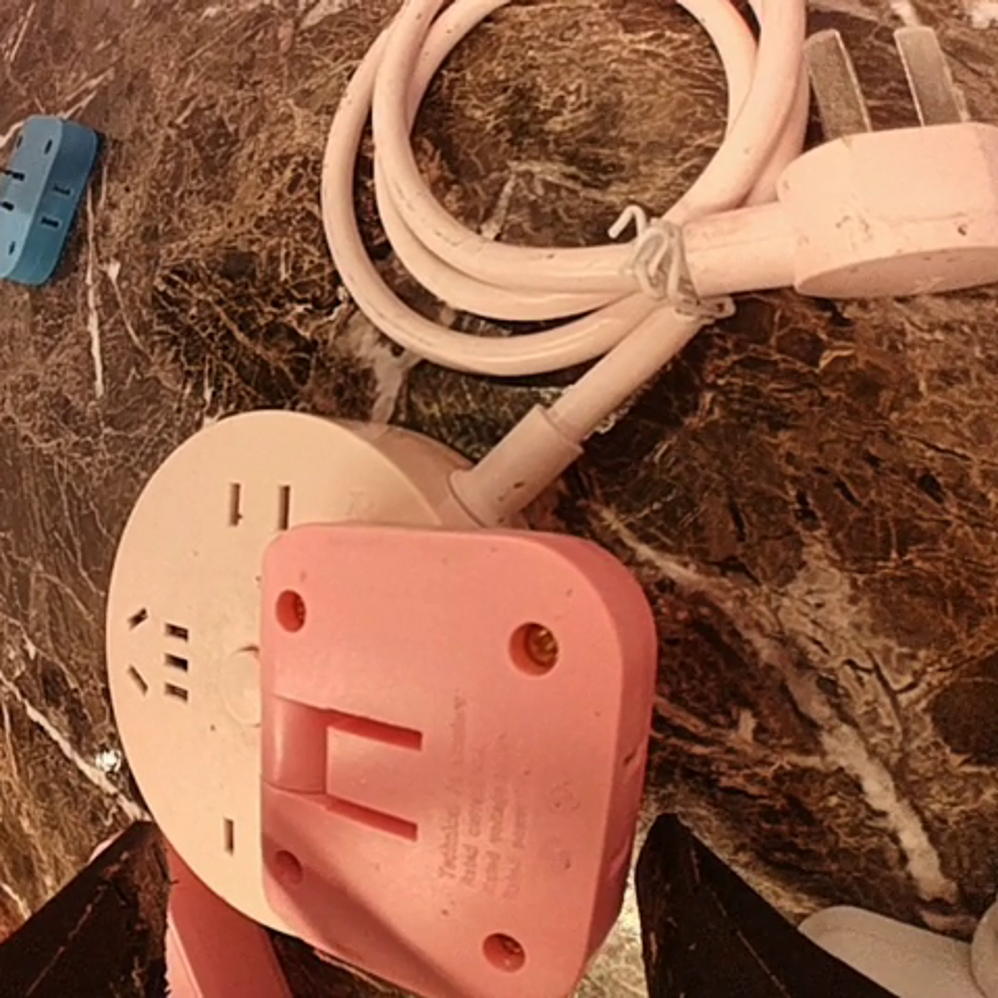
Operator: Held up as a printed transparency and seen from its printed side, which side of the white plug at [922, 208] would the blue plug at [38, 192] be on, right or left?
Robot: left
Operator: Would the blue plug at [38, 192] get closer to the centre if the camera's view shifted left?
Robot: yes
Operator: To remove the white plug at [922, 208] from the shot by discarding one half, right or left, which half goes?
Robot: right
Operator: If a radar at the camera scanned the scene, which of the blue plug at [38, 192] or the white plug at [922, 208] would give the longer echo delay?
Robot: the blue plug
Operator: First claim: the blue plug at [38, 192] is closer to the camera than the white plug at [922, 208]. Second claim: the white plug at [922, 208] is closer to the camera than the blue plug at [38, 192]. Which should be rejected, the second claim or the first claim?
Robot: the first claim
